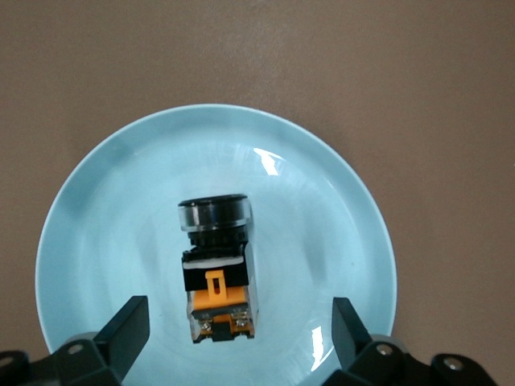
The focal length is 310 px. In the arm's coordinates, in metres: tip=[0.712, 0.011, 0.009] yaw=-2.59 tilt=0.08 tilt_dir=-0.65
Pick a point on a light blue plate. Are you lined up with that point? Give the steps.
Light blue plate: at (113, 243)
Spot straight below the gripper: (240, 314)
Gap right in the image ≈ -0.073 m
Gap up in the image ≈ 0.036 m
Image right, in the arm's axes = (cos(yaw), sin(yaw)) = (cos(-2.59), sin(-2.59)) = (-0.852, -0.524)
Image up, in the arm's axes = (-sin(yaw), cos(yaw)) = (0.524, -0.852)
Move = gap right * image right + gap up * image up = -0.073 * (-0.852, -0.524) + 0.036 * (0.524, -0.852) = (0.081, 0.008) m
Target = tip + move = (0.712, 0.011) + (0.081, 0.008) = (0.793, 0.019) m
Distance to move = sqrt(0.081^2 + 0.008^2) = 0.081 m
Lined up (within 0.02 m)? 0.081 >= 0.02, so no
